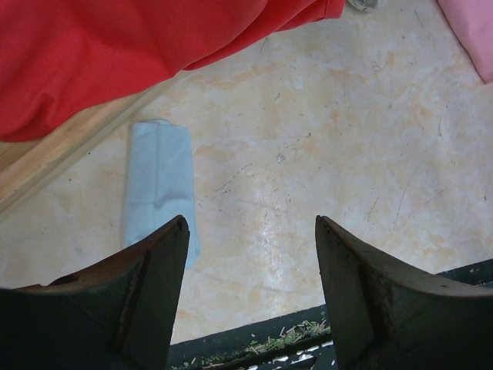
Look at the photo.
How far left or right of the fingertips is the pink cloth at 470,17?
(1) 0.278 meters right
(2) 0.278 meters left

1

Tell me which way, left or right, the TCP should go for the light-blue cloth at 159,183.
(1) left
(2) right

1

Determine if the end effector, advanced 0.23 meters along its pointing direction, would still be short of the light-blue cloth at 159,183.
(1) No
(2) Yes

1

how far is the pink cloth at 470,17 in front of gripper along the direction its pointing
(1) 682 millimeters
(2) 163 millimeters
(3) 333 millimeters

3

